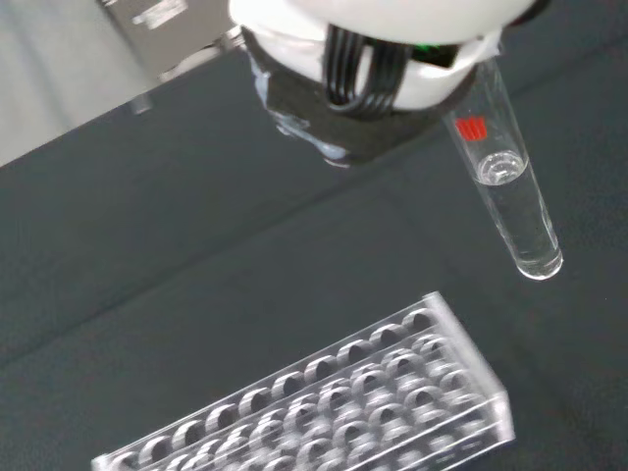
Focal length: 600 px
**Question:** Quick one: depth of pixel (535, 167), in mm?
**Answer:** Maybe 538 millimetres.

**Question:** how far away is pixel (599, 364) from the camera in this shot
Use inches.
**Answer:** I'd say 16.3 inches.

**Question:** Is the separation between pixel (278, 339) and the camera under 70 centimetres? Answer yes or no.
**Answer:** Yes.

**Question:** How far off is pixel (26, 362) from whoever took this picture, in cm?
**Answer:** About 56.7 centimetres from the camera.

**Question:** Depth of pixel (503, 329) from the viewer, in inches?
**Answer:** 17.7 inches from the camera.

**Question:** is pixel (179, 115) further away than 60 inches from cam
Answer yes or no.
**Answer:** No.

